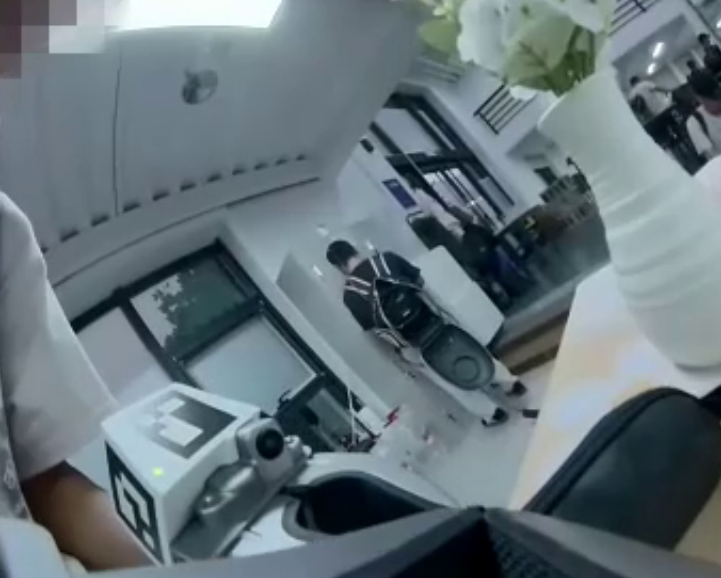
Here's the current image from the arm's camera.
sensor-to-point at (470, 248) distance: 350 centimeters
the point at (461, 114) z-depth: 462 centimeters
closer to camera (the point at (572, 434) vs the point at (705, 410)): the point at (705, 410)
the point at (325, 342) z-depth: 263 centimeters
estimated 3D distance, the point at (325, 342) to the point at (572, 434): 249 centimeters
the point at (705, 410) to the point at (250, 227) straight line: 313 centimeters
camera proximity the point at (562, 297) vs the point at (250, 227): the point at (562, 297)
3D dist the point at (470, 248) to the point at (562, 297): 138 centimeters
